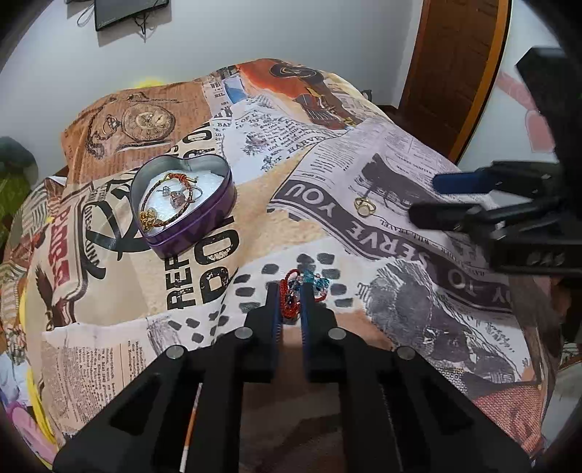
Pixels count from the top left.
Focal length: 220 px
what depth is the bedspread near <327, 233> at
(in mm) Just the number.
145
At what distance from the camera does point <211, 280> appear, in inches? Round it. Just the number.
6
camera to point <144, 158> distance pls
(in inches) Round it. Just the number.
13
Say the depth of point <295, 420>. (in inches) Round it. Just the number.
3
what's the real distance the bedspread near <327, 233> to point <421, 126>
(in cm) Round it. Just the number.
207
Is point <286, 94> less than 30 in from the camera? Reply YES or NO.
YES
